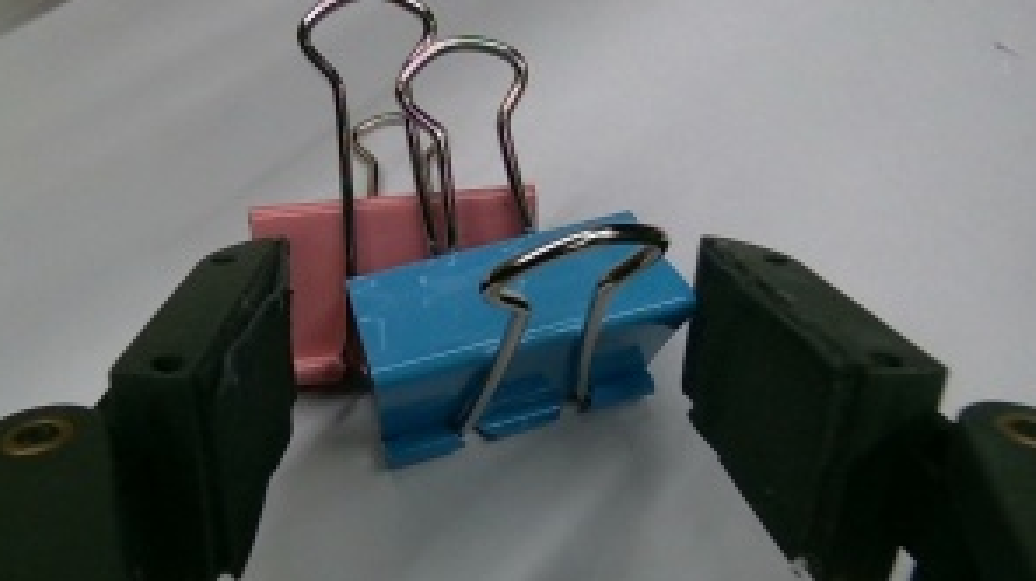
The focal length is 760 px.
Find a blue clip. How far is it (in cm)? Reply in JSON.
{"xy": [477, 372], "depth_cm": 9.7}
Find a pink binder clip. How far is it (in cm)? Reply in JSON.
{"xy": [355, 232], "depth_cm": 10.3}
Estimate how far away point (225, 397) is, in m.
0.07
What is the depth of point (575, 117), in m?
0.15
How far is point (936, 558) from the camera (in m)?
0.07
